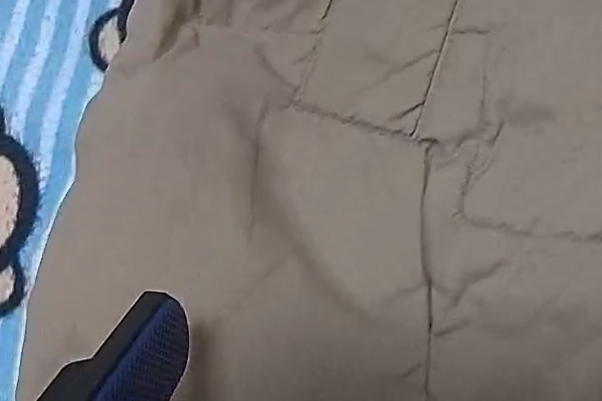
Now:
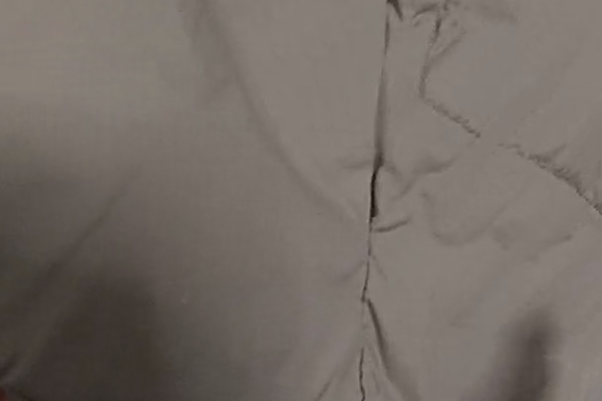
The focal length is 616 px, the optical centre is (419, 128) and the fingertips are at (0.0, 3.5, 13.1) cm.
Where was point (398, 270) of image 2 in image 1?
[454, 365]
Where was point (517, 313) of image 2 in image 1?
[595, 382]
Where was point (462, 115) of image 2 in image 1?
[506, 222]
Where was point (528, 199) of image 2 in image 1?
[589, 277]
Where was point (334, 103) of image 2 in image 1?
[384, 246]
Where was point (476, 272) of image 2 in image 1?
[539, 353]
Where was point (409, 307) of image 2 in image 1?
[471, 392]
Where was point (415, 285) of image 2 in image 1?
[475, 374]
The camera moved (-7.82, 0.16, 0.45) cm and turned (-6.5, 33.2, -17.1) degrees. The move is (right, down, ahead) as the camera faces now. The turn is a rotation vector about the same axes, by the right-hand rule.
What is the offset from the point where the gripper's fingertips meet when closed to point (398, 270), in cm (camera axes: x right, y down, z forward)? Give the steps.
Same point in image 1: (454, 365)
Lens distortion: noticeable, but triangulation still works here
Without the rotation = (454, 365) rotated by (6.5, -33.2, 17.1) degrees = (-2, 263)
Parallax in x = -2 - 398 = -400 px
Pixels from centre = -2 - 419 = -421 px
Depth = (focal length * move right - pixels from centre * move ahead) / parallax = (616 * (-7.82) - (-421) * 0.45) / (-400) = (-4817.12 - (-189.45)) / (-400) = -4627.67 / (-400) = 11.6 cm
Right of the camera = (x - centre x) * depth / focal length = (398 - 419) * 11.6 / 616 = -0.4 cm
Down from the camera = (y - centre y) * depth / focal length = (270 - 128) * 11.6 / 616 = 2.7 cm
Offset = (right, down, depth) - fingertips = (-0.4, 2.7, 11.6) - (0.0, 3.5, 13.1) = (-0.4, -0.8, -1.5) cm
Between the fingers? maybe
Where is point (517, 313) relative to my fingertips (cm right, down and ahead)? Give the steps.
Same point in image 1: (595, 382)
Lens distortion: noticeable, but triangulation still works here
Without the rotation = (595, 382) rotated by (6.5, -33.2, 17.1) degrees = (159, 297)
Parallax in x = 159 - 517 = -358 px
Pixels from centre = 159 - 419 = -260 px
Depth = (focal length * move right - pixels from centre * move ahead) / parallax = (616 * (-7.82) - (-260) * 0.45) / (-358) = (-4817.12 - (-117)) / (-358) = -4700.12 / (-358) = 13.1 cm
Right of the camera ≈ 2.2 cm
Down from the camera ≈ 4.1 cm
Offset = (right, down, depth) - fingertips = (2.2, 4.1, 13.1) - (0.0, 3.5, 13.1) = (2.2, 0.6, 0.0) cm
Between the fingers? maybe
